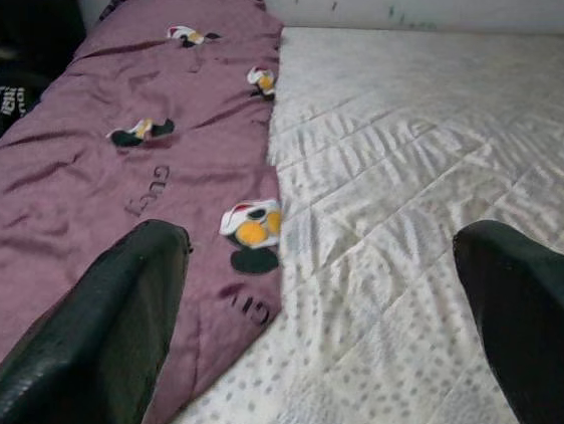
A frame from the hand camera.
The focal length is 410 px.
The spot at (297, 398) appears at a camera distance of 37.9 cm.
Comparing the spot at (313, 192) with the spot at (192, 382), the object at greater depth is the spot at (313, 192).
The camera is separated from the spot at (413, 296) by 47.2 cm.
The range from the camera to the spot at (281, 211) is 58.8 cm.
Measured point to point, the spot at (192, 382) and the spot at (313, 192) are 34.0 cm apart.
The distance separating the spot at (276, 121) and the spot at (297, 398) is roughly 54.7 cm.
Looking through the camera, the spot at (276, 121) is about 79.9 cm away.
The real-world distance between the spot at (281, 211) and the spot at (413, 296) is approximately 21.7 cm.
